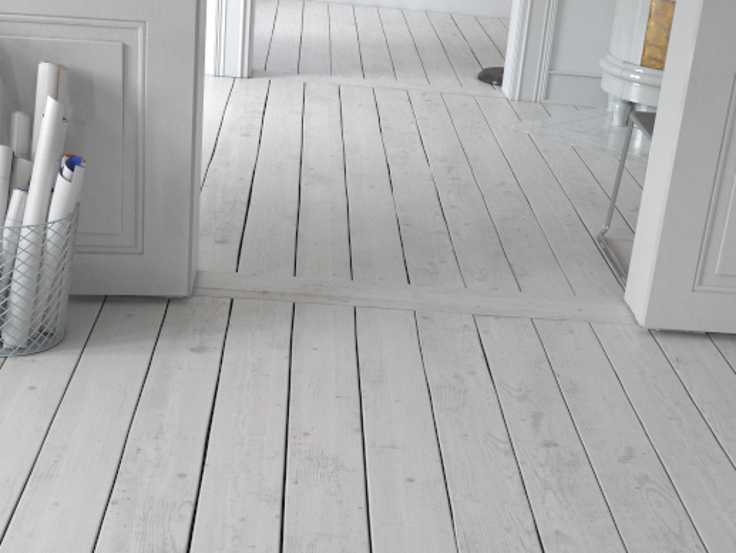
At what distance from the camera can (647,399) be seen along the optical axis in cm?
321

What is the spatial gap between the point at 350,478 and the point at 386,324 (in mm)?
890

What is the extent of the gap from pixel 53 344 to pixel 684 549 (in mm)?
1635

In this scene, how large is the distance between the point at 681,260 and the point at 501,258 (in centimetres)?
75

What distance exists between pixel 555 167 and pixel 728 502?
275cm

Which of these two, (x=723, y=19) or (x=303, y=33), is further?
(x=303, y=33)

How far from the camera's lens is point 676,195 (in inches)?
137

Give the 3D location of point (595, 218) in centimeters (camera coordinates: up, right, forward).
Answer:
(21, 84, 467)

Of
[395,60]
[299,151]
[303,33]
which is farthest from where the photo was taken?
[303,33]

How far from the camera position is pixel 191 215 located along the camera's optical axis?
3.52 metres

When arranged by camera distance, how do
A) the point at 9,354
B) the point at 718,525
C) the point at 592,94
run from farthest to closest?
the point at 592,94 → the point at 9,354 → the point at 718,525

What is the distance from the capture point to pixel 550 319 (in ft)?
12.1

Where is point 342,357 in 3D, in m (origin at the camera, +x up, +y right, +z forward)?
(-0.21, -0.07, 3.30)

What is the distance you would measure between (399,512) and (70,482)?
68 centimetres

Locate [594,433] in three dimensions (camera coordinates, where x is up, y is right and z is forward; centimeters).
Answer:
(-38, 54, 300)

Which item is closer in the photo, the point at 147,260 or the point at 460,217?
the point at 147,260

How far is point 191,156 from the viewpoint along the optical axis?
11.2 feet

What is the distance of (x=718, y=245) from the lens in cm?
354

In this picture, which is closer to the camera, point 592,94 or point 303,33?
point 592,94

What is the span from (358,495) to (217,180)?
7.50 feet

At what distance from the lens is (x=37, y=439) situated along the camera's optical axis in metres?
2.75

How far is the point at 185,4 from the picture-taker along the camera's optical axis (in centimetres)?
326

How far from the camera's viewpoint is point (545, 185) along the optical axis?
504cm
